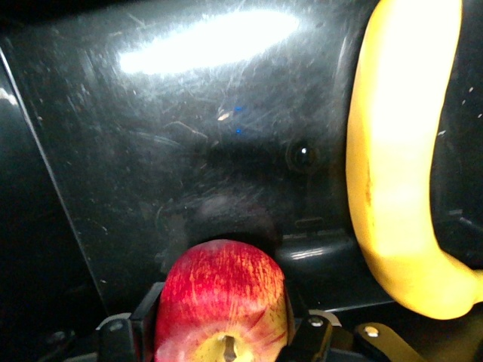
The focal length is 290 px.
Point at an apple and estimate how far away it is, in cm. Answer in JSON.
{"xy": [222, 311], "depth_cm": 12.5}
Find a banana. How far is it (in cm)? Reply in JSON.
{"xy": [408, 50], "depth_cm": 12.4}
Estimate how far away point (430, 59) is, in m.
0.12
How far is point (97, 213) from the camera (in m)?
0.18
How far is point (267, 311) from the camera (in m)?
0.13
